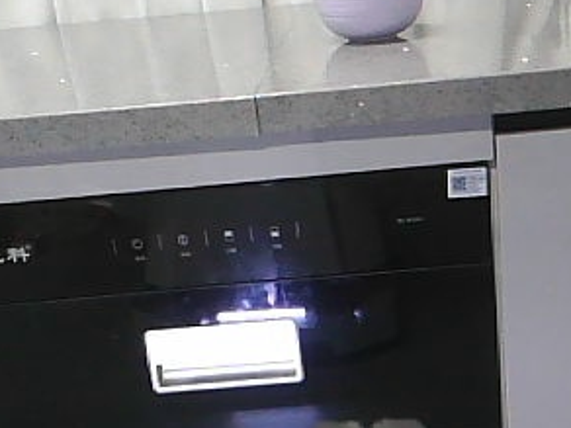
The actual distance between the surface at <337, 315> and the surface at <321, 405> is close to 0.11 meters.
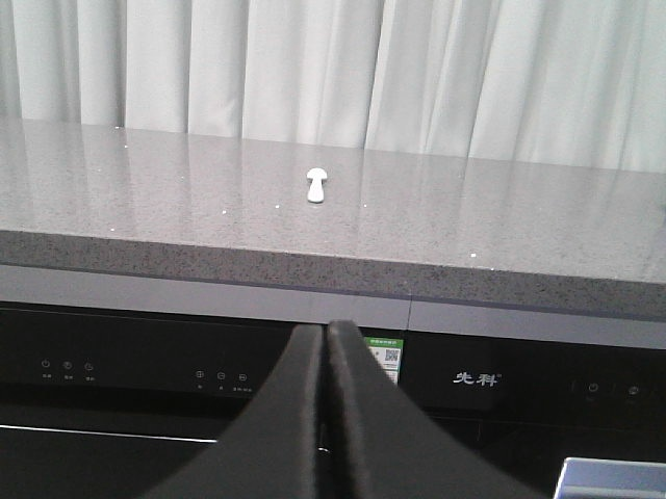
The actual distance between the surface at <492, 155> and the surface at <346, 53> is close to 0.39 meters.
